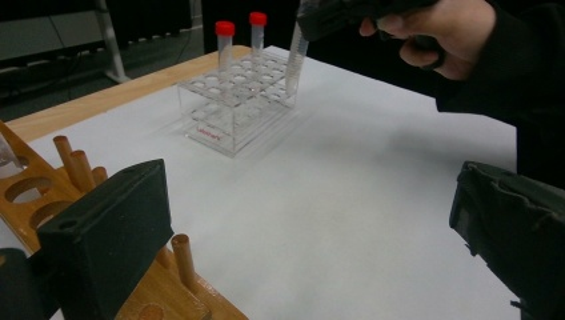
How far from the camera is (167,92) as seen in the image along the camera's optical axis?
0.454 meters

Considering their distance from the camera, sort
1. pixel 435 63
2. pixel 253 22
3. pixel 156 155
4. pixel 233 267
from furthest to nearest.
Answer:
1. pixel 253 22
2. pixel 156 155
3. pixel 435 63
4. pixel 233 267

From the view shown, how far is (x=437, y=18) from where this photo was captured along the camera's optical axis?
0.790 ft

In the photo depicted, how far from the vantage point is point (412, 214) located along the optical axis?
30.5cm

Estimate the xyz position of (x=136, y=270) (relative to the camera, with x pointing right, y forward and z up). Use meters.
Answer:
(-0.037, 0.073, -0.028)

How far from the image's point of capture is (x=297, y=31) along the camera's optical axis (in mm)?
276

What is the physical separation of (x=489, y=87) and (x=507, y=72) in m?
0.018

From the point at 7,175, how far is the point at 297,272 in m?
0.211

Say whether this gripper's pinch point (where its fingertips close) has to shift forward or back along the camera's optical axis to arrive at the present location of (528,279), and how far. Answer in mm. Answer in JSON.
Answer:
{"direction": "back", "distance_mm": 50}

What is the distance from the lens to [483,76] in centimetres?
26.9

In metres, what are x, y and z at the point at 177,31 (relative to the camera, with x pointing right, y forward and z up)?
(-0.887, 2.439, 1.094)

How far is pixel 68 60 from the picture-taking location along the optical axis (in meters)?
1.862

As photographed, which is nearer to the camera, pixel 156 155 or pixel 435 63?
pixel 435 63

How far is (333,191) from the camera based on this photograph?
1.053ft

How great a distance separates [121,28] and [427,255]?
2434 mm

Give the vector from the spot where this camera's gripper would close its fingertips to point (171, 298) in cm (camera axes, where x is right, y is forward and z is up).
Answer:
(-6.1, 1.9, -5.6)

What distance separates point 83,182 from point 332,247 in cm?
21.6

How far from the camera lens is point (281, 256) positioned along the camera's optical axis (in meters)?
0.252

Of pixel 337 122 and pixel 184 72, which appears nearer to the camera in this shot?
pixel 337 122

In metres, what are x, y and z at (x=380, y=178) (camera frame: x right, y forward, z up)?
(0.117, 0.345, -0.021)

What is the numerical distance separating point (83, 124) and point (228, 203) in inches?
9.10

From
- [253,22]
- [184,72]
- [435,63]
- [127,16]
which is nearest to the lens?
[435,63]

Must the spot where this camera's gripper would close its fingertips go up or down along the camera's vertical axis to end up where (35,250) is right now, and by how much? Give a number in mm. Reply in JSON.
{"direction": "down", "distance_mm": 37}

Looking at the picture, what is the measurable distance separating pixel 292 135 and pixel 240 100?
0.346 ft

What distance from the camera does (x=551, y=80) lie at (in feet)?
0.852

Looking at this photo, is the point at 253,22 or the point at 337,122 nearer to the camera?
the point at 253,22

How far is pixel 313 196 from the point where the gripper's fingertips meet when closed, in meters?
0.202
